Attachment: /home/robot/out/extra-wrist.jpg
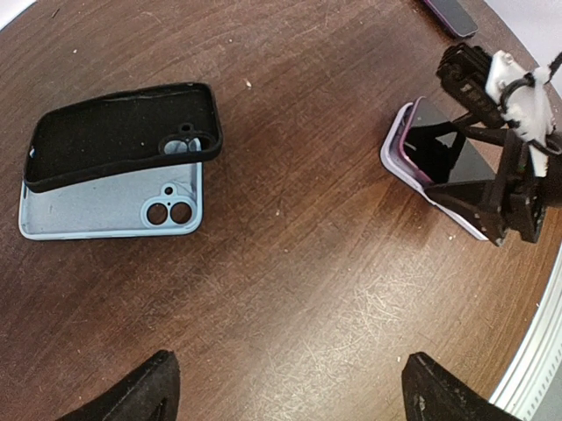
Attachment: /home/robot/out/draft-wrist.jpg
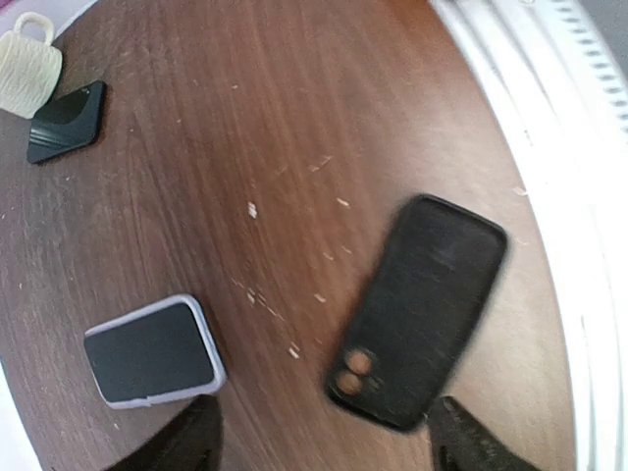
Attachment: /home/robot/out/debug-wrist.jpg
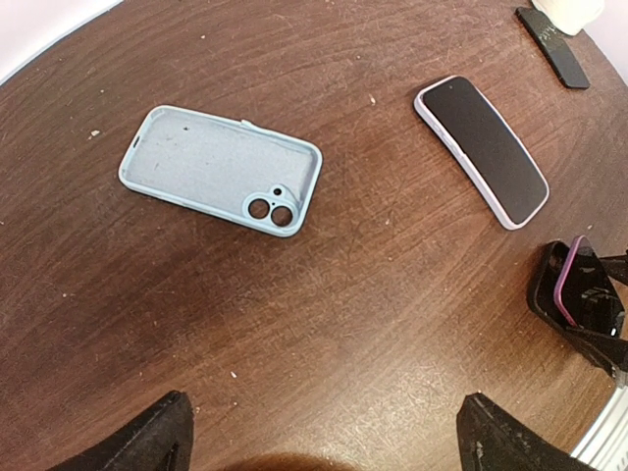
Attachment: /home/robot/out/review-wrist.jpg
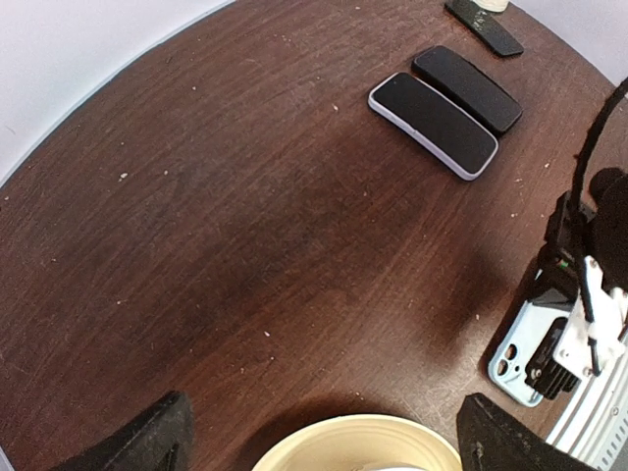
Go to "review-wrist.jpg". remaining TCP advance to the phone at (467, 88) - 34.6 cm
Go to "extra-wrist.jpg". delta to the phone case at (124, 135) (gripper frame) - Left by 12.1 cm, then up by 6.5 cm, then forward by 13.0 cm
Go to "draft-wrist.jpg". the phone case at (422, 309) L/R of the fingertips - Right
